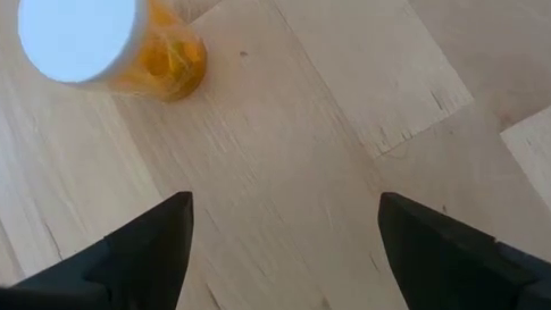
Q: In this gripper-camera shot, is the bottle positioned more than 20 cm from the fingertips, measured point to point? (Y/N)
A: N.
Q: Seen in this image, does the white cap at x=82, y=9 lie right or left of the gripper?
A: Left.
